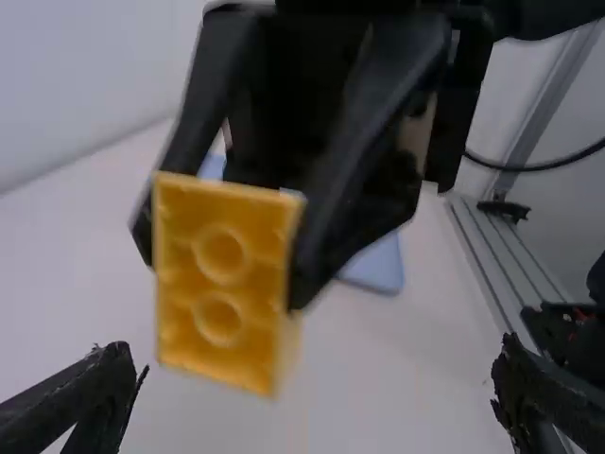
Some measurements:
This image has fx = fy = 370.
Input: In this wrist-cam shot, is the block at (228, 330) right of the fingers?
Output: nope
